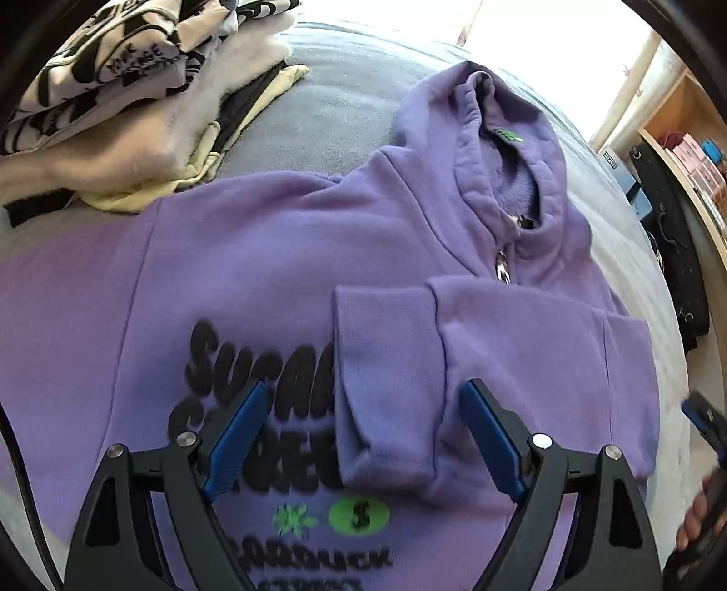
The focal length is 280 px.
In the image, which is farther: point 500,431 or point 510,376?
point 510,376

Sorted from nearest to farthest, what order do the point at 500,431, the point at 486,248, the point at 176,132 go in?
the point at 500,431 < the point at 176,132 < the point at 486,248

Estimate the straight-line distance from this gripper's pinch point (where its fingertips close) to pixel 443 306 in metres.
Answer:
0.055

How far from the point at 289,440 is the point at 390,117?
271mm

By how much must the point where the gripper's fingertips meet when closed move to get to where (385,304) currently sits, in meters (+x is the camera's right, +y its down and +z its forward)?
(0.012, -0.037, 0.005)

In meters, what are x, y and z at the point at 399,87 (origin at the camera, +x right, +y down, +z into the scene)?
(0.045, -0.267, 0.259)

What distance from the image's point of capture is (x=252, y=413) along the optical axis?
0.093m

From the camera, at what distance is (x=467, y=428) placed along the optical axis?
0.368ft

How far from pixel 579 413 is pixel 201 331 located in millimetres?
235

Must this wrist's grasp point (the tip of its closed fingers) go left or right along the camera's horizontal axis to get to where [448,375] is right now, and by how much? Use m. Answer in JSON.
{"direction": "right", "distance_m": 0.039}

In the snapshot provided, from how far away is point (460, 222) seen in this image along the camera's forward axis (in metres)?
0.172

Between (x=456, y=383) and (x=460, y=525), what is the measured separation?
0.075 meters

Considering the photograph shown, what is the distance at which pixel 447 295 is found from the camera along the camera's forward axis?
0.141 m

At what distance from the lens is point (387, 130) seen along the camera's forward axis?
0.209 m

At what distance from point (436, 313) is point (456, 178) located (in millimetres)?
113

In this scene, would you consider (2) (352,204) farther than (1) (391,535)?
Yes

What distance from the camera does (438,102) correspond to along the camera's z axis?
21.2 centimetres

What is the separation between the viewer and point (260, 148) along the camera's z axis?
172 mm

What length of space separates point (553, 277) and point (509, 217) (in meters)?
0.064

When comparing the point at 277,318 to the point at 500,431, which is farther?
the point at 277,318

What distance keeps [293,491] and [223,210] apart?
5.47 inches

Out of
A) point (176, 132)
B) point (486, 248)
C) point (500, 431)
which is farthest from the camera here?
point (486, 248)

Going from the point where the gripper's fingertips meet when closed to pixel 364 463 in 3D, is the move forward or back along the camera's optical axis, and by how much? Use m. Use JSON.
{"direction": "back", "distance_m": 0.033}

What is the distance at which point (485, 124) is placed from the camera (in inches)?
9.48

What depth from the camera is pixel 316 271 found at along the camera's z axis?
0.131 metres

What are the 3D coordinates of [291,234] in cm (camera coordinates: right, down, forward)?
(-3.6, -3.7, 13.5)

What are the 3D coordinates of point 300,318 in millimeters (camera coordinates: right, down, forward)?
(-27, 4, 122)
